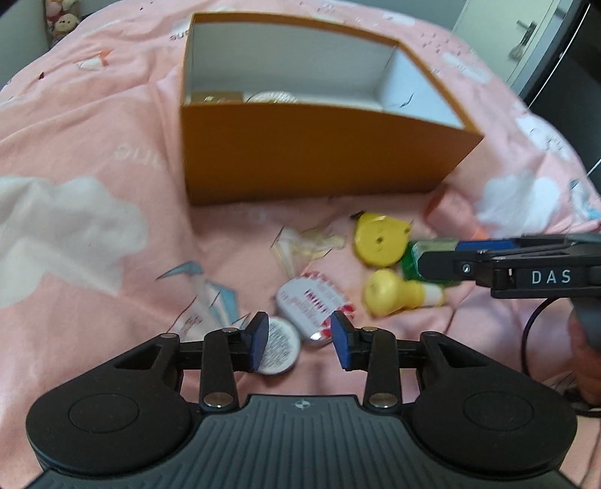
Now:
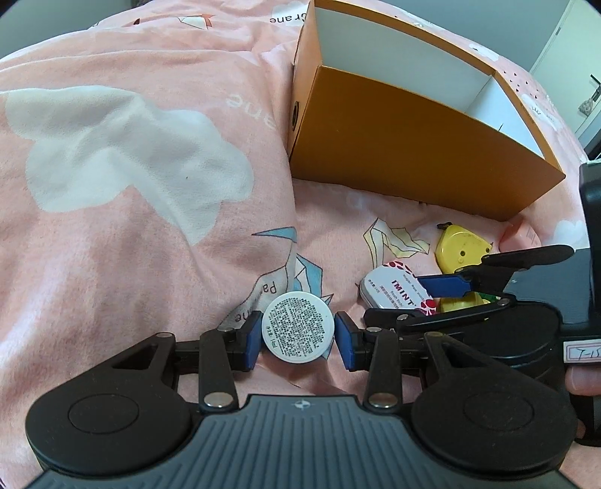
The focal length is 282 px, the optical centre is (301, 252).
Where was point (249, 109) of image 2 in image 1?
[137, 156]
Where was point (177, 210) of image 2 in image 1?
[87, 277]
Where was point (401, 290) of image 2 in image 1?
[314, 299]
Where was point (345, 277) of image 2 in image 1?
[258, 294]
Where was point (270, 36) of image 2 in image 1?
[166, 59]
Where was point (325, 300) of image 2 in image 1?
[243, 319]
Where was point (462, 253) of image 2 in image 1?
[379, 240]
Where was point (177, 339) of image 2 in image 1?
hidden
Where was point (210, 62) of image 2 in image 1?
[100, 114]
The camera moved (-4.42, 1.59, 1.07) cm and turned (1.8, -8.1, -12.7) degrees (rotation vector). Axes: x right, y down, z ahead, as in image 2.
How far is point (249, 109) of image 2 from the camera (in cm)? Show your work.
Same point in image 1: (137, 156)
Lens distortion: too large to triangulate
Estimated depth: about 19.6 cm
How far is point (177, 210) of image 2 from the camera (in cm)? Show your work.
Same point in image 1: (87, 277)
Lens distortion: too large to triangulate
Estimated depth: about 14.1 cm
